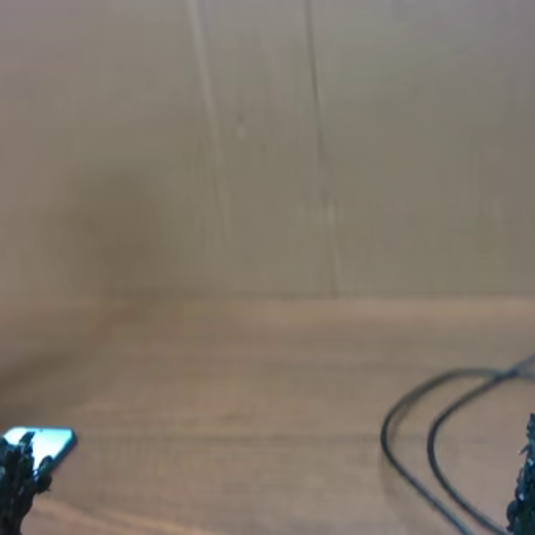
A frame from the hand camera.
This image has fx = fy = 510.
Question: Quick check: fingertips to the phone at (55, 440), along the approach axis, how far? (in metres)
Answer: Something like 0.277 metres.

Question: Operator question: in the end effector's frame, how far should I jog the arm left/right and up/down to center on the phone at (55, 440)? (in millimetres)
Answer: Go 201 millimetres left and 246 millimetres down.

